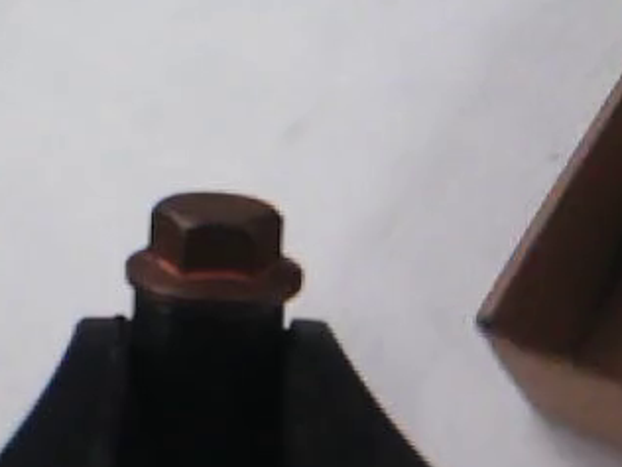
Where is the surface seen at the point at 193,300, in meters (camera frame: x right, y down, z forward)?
(-0.012, 0.007, 0.102)

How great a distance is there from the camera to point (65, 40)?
0.505 meters

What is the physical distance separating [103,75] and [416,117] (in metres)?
0.180

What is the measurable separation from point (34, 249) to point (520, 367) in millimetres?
237

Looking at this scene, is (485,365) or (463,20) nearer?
(485,365)

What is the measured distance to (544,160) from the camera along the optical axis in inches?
13.14

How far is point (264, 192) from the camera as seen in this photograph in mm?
379

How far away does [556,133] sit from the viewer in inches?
13.33

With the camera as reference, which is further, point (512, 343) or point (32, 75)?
point (32, 75)

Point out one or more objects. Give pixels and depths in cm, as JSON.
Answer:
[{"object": "box", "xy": [589, 377], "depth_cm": 23.6}]

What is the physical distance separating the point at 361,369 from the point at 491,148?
9.2cm

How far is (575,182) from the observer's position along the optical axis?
26.9 cm

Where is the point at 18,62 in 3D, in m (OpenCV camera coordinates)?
(-0.161, -0.094, 0.514)

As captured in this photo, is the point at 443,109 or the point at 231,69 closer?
the point at 443,109

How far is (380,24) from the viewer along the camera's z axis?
16.01 inches

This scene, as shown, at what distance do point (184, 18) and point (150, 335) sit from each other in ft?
1.269

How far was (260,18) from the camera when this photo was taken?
444 millimetres

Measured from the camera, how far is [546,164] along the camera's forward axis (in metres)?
0.333
